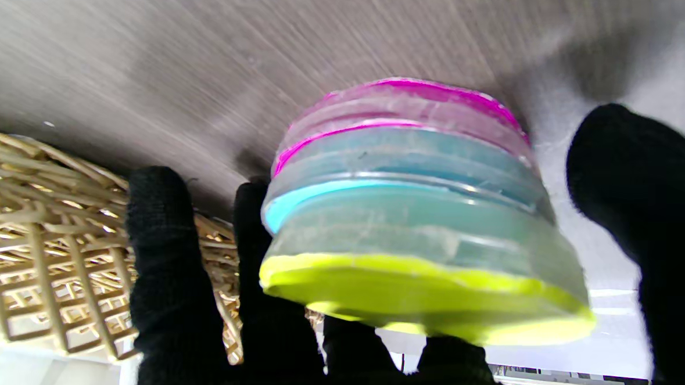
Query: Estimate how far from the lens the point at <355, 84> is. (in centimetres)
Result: 8.8 cm
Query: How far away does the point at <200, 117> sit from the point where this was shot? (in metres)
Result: 0.109 m
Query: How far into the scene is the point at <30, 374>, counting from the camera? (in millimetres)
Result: 386 mm
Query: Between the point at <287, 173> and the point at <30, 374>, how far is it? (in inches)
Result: 21.0 in
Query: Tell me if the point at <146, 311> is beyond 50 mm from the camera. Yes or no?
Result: yes
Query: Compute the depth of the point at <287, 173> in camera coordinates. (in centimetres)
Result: 8.3 cm
